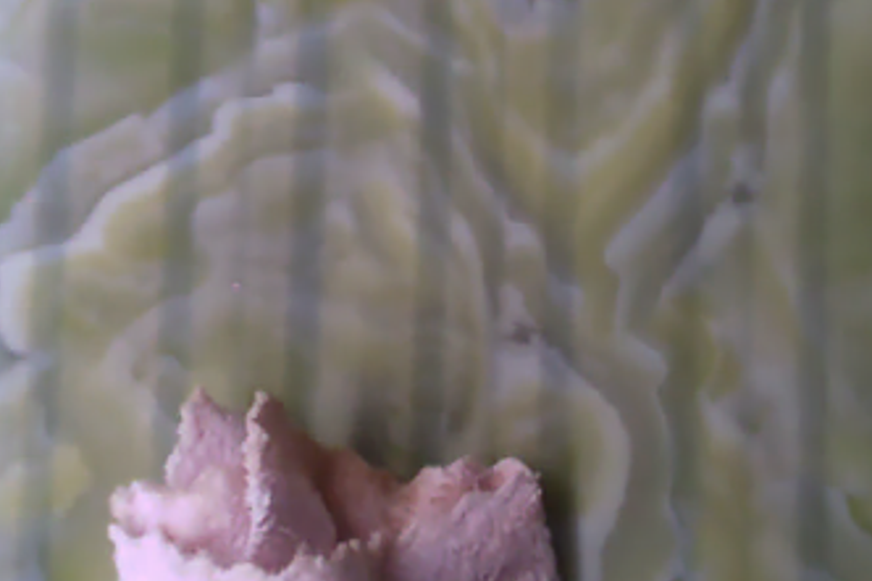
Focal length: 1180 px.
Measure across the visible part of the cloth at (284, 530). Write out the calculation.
Physical span ≈ 11.6 cm
Endpoints: (117, 577), (522, 464)
Apparent span = √((522 − 117)² + (577 − 464)²) = 420 px
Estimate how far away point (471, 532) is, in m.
0.34
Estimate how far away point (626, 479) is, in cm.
36.3
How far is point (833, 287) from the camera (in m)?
0.37
